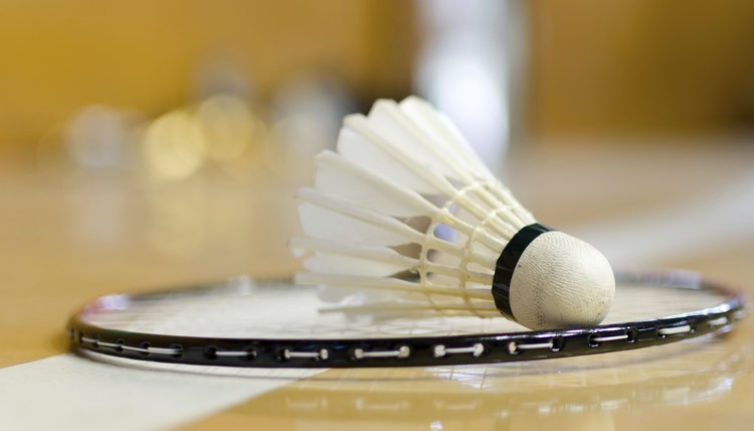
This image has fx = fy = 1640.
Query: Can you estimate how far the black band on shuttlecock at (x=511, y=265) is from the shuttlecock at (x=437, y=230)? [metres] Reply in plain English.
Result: It comes to 0.057 metres.
